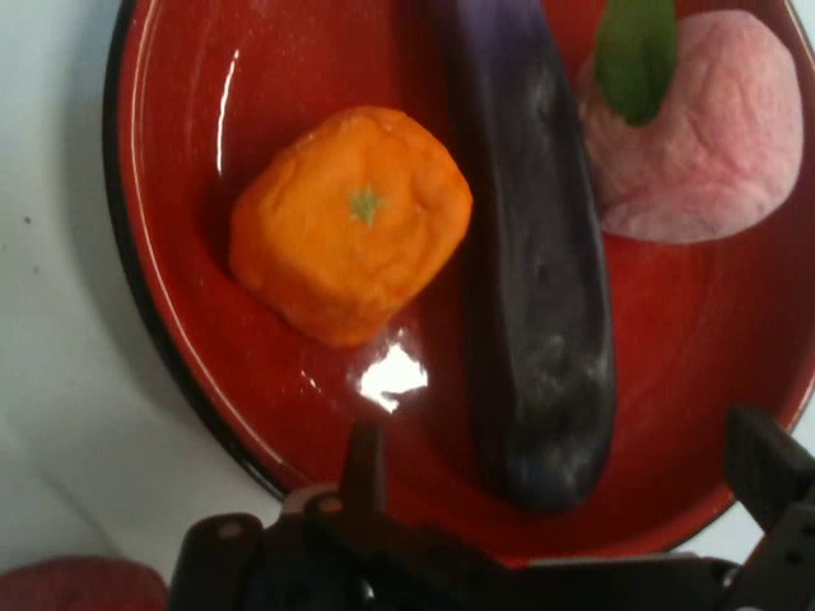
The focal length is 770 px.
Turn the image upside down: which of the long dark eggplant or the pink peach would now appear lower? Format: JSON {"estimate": "the pink peach"}
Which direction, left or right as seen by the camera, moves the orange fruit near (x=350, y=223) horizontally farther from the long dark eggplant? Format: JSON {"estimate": "left"}
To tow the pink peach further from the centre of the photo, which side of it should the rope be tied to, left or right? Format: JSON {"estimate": "right"}
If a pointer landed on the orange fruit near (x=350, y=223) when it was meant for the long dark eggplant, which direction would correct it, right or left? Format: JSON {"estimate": "right"}
